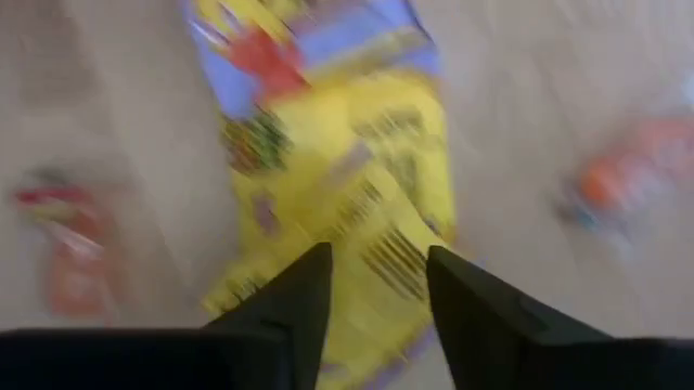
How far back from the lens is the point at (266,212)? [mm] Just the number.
119
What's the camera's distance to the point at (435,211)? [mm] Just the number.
121
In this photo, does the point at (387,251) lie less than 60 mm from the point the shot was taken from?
No
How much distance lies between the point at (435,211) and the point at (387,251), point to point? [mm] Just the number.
22
